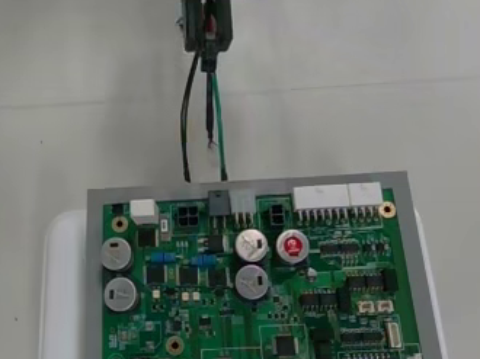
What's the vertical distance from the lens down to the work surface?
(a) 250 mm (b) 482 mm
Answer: b
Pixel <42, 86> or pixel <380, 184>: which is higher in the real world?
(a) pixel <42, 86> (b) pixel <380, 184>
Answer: b
